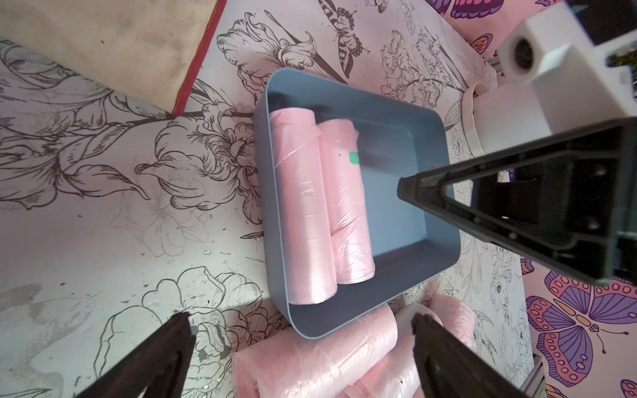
Depth-wise, point (33, 115) or point (271, 10): which comes first?
A) point (33, 115) B) point (271, 10)
A
Guess how far point (78, 263) is from the lens.
A) 6.0 centimeters B) 46.7 centimeters C) 23.5 centimeters D) 11.8 centimeters
D
From this vantage point, how far off is point (267, 247)?
A) 17.9 centimeters B) 29.0 centimeters
A
What is the distance between point (78, 263) and point (33, 115), measured point to point?
A) 3.0 centimeters B) 7.8 centimeters C) 4.9 centimeters
B
Which is further off, point (528, 47) or point (386, 152)?
A) point (386, 152) B) point (528, 47)
A
Depth of point (314, 262) from the viewer?
A) 15.9 centimeters B) 32.4 centimeters
A
How far from point (271, 10) is point (528, 47)?
A) 20.0 centimeters B) 10.3 centimeters
A
